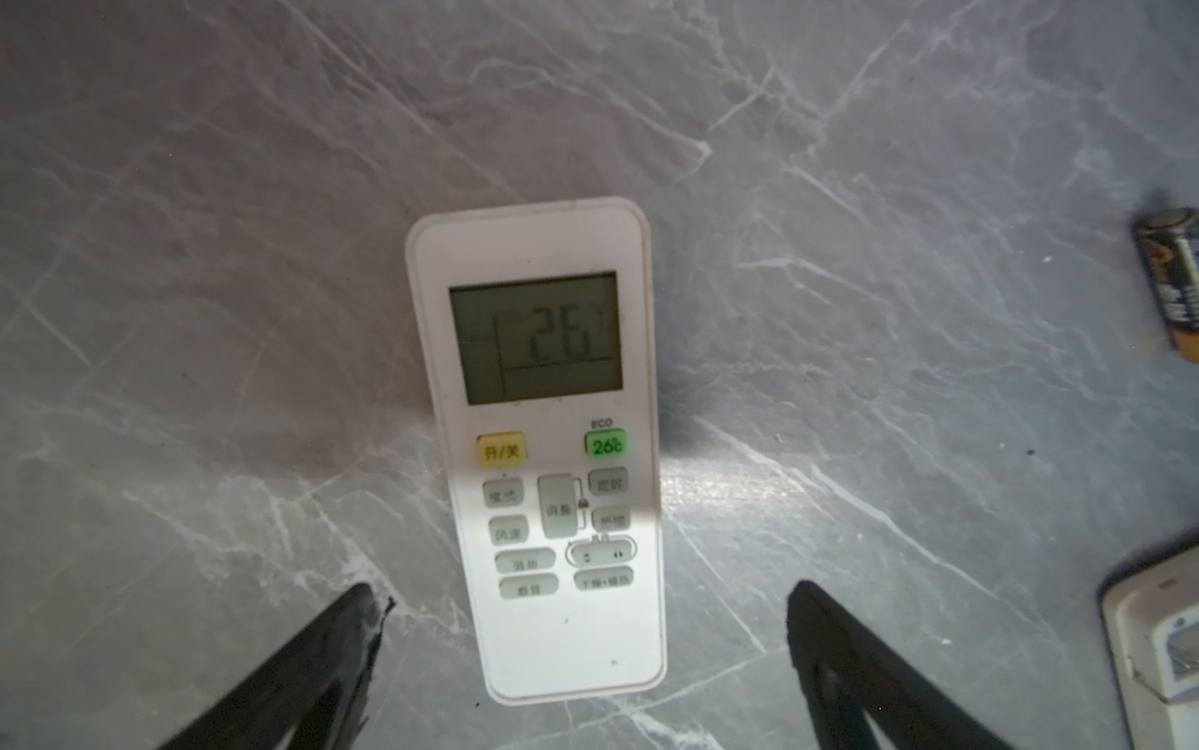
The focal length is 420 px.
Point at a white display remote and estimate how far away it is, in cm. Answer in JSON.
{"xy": [531, 279], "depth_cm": 9.6}
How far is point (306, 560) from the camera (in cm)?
12.9
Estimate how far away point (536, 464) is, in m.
0.108
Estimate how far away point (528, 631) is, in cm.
12.0
